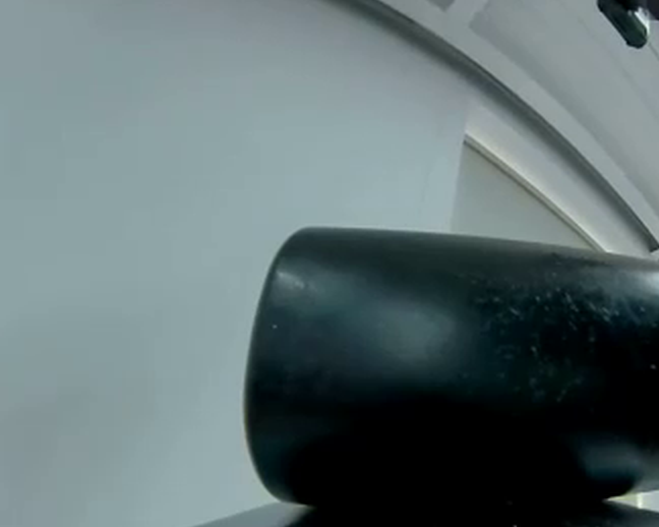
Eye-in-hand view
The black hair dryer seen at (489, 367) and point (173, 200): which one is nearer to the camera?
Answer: black hair dryer seen at (489, 367)
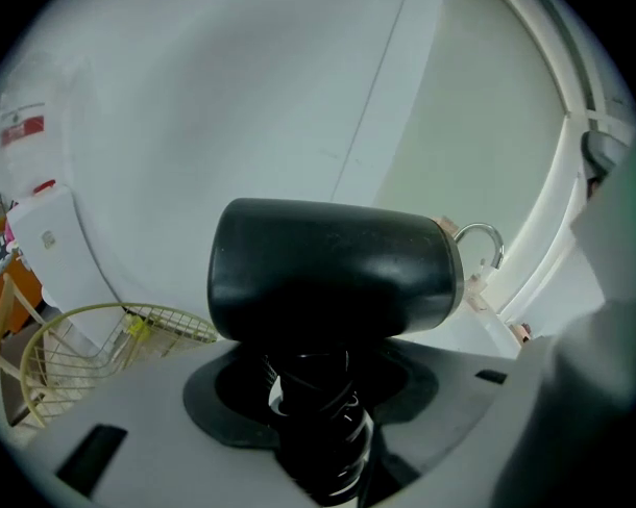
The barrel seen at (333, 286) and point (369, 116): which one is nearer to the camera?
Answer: barrel seen at (333, 286)
